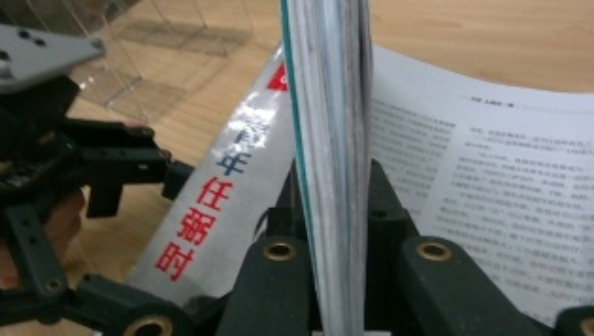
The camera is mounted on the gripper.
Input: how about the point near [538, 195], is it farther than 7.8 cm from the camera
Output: Yes.
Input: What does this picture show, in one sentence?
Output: It shows a close-up of a black gripper around an upright book, with more printed material lying on a wooden surface behind it.
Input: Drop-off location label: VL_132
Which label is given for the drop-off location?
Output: VL_132
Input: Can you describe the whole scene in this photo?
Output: A black gripper with brass-coloured fittings reaches over a light wooden table, with the edge of a thick stack of pages standing upright between its jaws. Behind it lie a grey cover with red and blue Chinese characters and an open page of printed text. At the left there is another black mechanical part with a hand partly visible, and clear panels stand in the background.
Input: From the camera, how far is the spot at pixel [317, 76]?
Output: Roughly 6.7 cm.
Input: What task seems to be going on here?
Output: The gripper seems to be picking up or handling a book.
